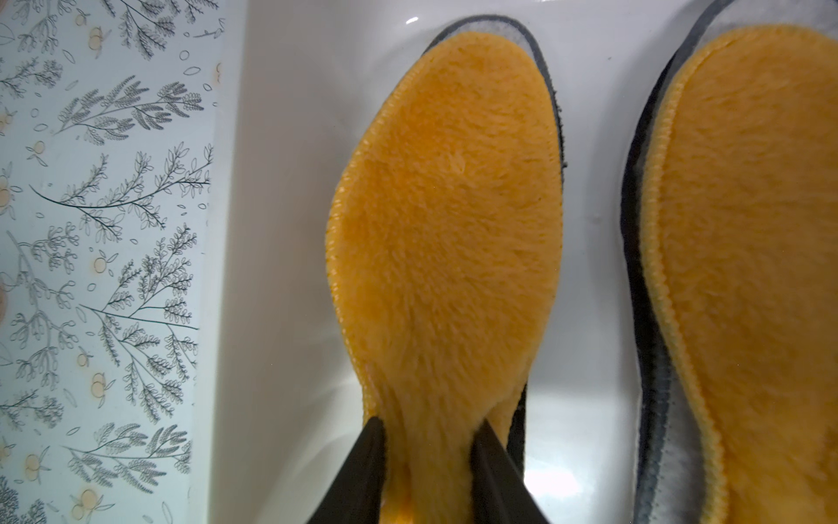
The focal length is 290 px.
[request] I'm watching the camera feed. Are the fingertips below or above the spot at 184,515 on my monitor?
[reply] Above
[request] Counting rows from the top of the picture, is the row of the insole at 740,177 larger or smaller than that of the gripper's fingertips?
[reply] Smaller
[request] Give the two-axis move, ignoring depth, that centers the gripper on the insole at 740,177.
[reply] 10.3 centimeters to the right and 6.9 centimeters up
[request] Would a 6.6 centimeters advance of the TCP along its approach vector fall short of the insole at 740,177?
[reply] No
